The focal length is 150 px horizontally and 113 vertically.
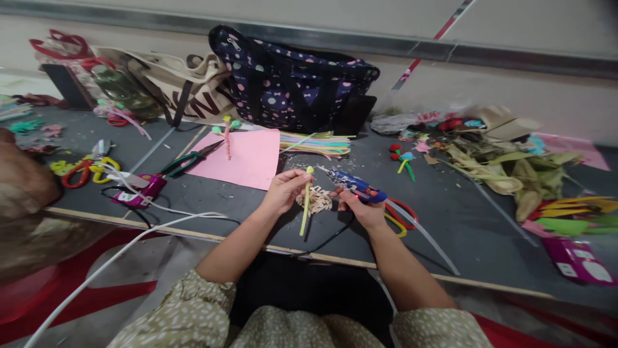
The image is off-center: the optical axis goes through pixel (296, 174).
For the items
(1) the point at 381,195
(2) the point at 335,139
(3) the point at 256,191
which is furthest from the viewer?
(2) the point at 335,139

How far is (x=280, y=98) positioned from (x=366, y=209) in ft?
1.329

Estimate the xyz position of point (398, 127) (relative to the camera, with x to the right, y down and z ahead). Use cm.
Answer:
(33.3, -20.2, 49.9)

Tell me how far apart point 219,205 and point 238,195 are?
0.165 ft

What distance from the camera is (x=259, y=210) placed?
0.281 metres

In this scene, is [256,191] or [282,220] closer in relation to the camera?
[282,220]

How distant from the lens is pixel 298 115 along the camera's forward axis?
423 mm

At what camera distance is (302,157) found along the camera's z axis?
463 millimetres

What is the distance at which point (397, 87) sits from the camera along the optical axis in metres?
0.476

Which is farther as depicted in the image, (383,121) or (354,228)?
(383,121)

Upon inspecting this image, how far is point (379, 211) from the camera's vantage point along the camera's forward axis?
0.261 metres

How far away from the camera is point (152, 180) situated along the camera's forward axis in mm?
374

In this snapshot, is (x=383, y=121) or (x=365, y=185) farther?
(x=383, y=121)

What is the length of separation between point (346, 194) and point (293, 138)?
0.292 m

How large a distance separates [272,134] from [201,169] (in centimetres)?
23.7

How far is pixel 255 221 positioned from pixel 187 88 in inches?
20.39

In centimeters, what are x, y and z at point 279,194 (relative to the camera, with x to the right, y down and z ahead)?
(-3.0, 4.9, 27.0)

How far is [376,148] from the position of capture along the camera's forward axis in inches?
19.76

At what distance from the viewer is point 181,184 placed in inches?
15.88

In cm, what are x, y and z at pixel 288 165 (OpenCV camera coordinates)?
(-2.3, -3.4, 44.4)

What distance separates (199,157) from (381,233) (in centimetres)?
50.2

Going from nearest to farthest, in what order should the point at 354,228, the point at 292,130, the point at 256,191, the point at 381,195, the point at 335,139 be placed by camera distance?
the point at 381,195, the point at 354,228, the point at 256,191, the point at 335,139, the point at 292,130

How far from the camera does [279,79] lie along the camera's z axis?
0.384 meters
